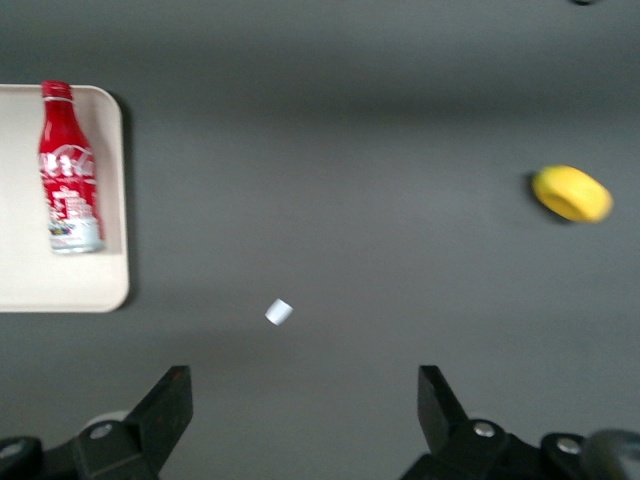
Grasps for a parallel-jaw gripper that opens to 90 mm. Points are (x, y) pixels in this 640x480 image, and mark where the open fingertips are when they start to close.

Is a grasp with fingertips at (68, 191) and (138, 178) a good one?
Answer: No

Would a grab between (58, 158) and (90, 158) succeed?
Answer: No

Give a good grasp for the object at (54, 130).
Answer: [[35, 152], [110, 143]]

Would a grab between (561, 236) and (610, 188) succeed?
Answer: Yes

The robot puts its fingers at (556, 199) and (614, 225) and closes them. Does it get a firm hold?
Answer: No

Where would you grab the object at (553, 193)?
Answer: [[545, 221], [584, 163]]

